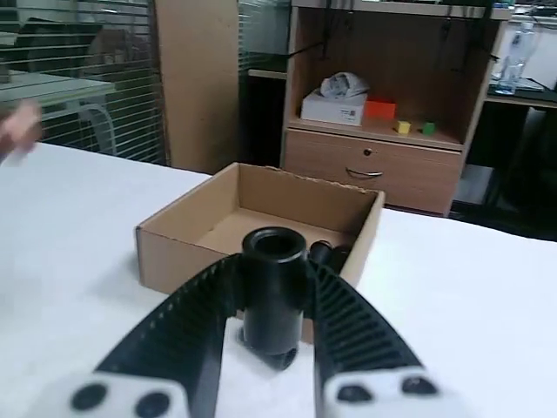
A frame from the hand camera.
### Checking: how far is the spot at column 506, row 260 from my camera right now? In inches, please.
around 17.5 in

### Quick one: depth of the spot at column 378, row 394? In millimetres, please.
around 74 mm

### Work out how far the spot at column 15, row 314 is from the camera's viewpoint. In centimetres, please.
around 30.1 cm

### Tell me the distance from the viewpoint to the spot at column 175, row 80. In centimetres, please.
around 149.6 cm

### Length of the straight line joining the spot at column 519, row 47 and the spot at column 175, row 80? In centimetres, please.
around 173.4 cm

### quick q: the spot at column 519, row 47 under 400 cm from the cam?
yes

